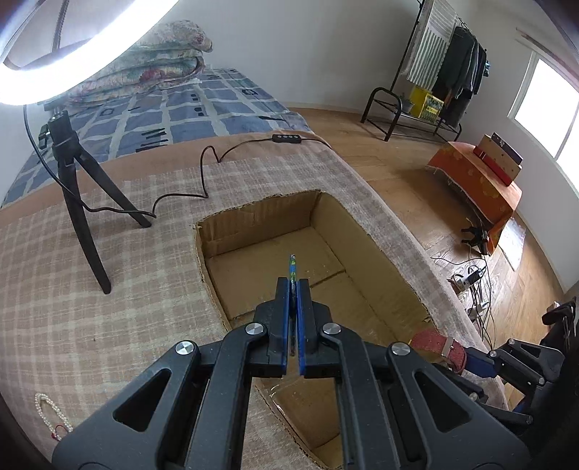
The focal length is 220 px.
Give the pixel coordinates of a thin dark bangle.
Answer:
[292,268]

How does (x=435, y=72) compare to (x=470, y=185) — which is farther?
(x=435, y=72)

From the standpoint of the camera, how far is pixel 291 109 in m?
1.558

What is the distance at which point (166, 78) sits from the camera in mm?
686

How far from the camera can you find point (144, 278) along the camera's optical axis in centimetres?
21.7

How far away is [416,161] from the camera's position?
4.780 feet

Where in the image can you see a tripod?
(74, 189)

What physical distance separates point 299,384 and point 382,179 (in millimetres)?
1152

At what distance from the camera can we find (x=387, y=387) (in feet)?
0.186

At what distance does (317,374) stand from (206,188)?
324 mm

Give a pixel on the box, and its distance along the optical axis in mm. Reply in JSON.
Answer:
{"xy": [376, 268], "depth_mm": 236}

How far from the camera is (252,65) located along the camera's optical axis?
47.69 inches

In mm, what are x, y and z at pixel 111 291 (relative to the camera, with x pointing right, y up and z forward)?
(-213, -75, 193)

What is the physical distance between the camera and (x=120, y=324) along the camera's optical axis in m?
0.173

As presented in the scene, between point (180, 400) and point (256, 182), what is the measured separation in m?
0.346

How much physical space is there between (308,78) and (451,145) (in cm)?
116.4

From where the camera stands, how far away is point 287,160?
425 mm

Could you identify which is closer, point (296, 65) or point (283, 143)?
point (283, 143)

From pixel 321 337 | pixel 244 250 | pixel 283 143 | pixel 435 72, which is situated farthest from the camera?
pixel 435 72

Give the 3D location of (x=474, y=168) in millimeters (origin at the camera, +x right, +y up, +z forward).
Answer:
(1184, 383, 1033)
